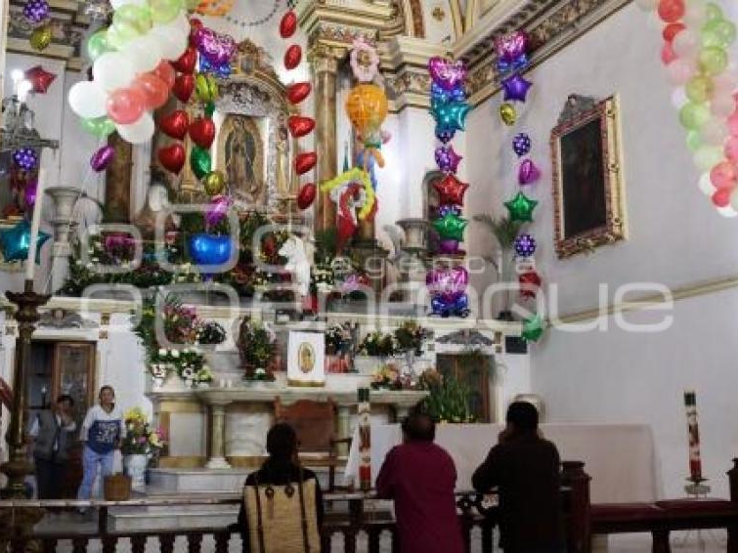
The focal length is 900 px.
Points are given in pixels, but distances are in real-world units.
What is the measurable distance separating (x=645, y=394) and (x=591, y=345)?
57.5 inches

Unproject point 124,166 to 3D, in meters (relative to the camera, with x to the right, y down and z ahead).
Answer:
(-4.13, -1.86, 15.24)

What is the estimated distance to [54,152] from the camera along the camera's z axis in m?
14.8

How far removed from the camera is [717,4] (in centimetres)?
1151

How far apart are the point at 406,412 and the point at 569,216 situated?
4355 mm

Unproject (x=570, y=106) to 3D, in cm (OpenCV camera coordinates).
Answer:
(323, -272, 1453)

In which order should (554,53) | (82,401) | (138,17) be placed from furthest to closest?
(554,53)
(82,401)
(138,17)

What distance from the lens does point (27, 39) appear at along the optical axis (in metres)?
14.7

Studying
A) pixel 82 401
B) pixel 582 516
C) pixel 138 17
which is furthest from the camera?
pixel 82 401

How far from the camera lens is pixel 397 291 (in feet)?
52.6

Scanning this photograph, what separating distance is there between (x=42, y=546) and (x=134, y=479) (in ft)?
20.1

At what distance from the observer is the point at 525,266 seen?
1548 cm

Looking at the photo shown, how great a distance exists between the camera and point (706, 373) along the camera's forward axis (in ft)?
37.8

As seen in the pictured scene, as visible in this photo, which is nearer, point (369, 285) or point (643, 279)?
point (643, 279)

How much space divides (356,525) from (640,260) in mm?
8795

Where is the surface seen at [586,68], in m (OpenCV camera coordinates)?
(3.43, -3.27, 14.27)

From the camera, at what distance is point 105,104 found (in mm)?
9572

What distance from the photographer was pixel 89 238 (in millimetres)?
13787

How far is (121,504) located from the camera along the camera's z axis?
4678mm

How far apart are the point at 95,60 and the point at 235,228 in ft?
13.4

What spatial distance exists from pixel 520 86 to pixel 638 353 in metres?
5.18

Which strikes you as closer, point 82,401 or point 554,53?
point 82,401

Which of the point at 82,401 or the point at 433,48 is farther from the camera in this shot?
the point at 433,48
